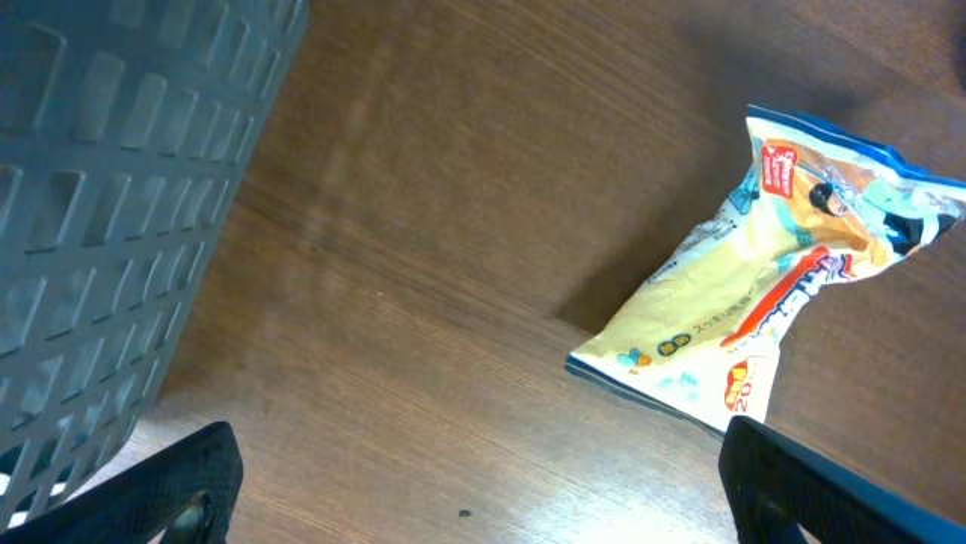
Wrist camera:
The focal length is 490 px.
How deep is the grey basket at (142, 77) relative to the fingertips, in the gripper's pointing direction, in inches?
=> The grey basket at (142, 77) is 3.9 in ahead.
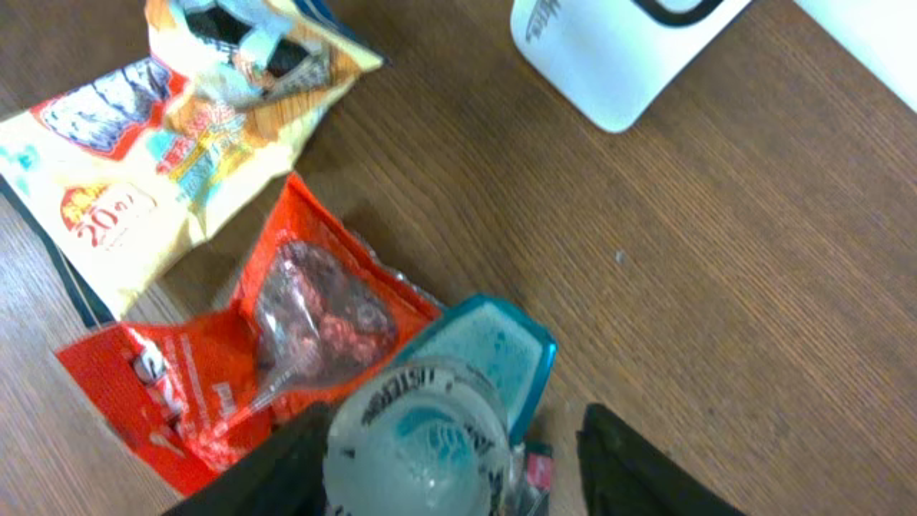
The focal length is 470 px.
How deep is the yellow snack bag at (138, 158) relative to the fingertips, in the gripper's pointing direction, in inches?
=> The yellow snack bag at (138, 158) is 6.1 in ahead.
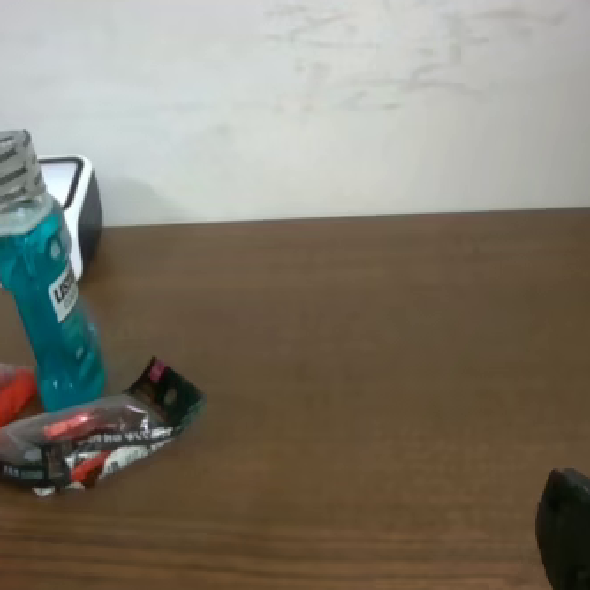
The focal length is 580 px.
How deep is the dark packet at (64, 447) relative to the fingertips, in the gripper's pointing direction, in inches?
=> The dark packet at (64, 447) is 6.8 in ahead.
